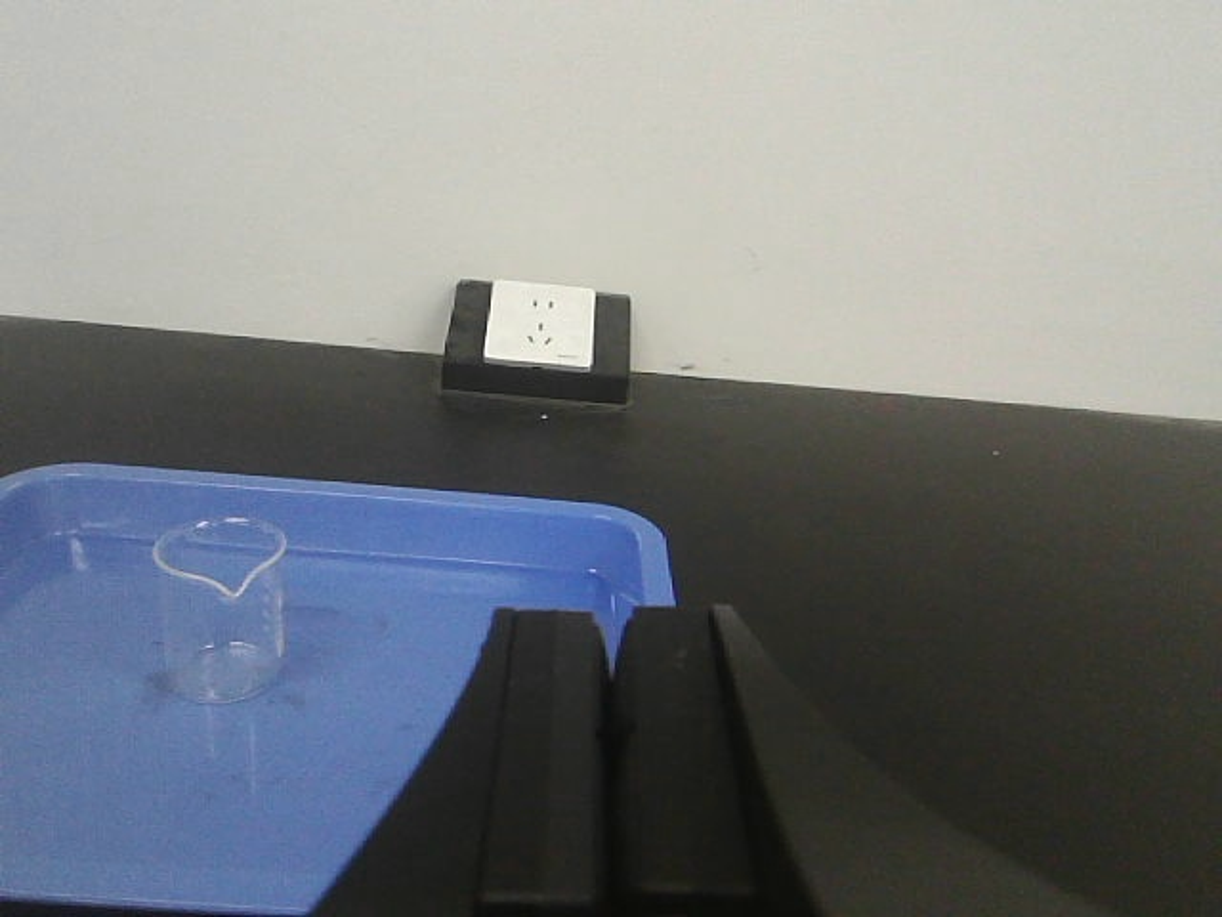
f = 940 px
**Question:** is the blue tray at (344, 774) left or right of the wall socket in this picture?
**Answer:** left

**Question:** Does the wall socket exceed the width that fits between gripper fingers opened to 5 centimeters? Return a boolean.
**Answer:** true

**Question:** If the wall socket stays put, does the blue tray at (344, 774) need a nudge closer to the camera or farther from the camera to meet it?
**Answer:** farther

